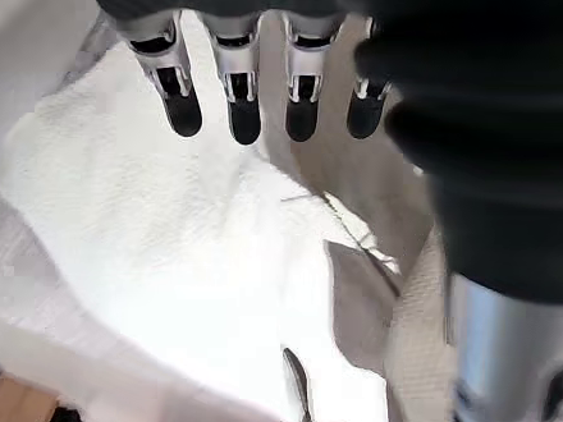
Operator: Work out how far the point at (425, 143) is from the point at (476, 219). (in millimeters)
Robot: 17 millimeters
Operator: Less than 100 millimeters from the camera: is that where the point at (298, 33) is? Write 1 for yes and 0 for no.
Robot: 0
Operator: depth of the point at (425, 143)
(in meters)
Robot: 0.074 meters
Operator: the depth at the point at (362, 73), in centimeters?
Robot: 7.7 centimeters
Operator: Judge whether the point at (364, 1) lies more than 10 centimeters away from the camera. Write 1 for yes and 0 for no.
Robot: 0
